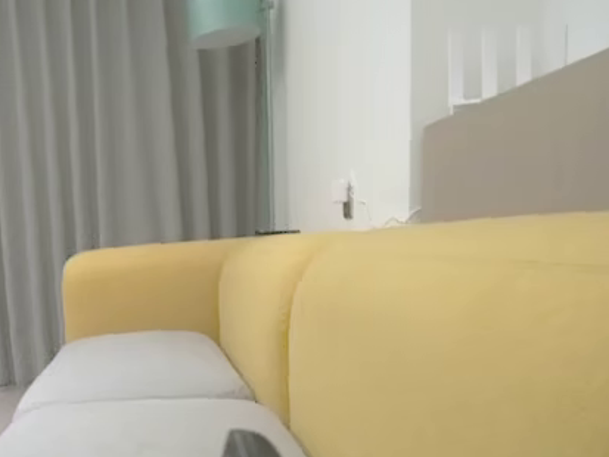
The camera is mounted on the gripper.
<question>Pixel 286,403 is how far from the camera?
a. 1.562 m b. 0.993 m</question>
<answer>a. 1.562 m</answer>
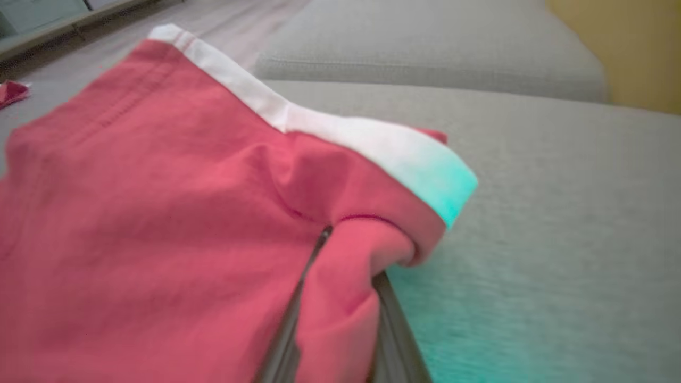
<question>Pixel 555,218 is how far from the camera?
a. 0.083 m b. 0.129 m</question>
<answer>b. 0.129 m</answer>
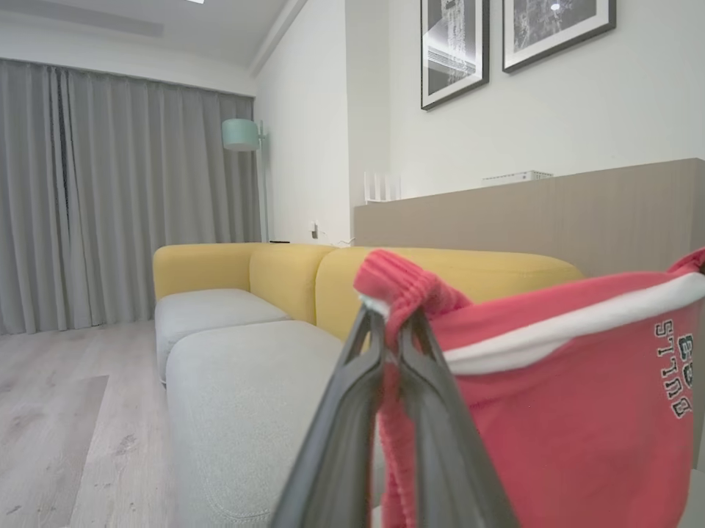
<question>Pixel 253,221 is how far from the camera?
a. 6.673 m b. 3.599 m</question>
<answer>b. 3.599 m</answer>
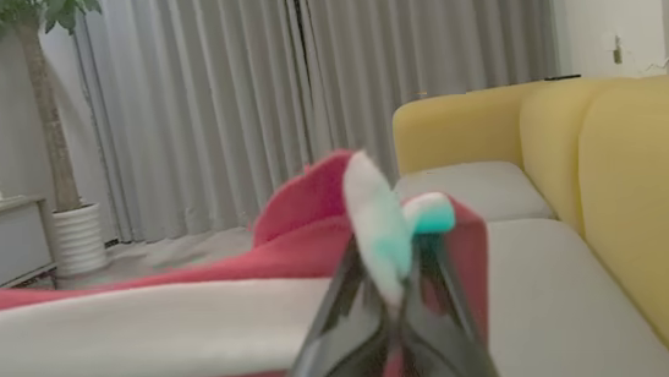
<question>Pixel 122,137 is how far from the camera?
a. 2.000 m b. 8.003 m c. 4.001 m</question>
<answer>c. 4.001 m</answer>
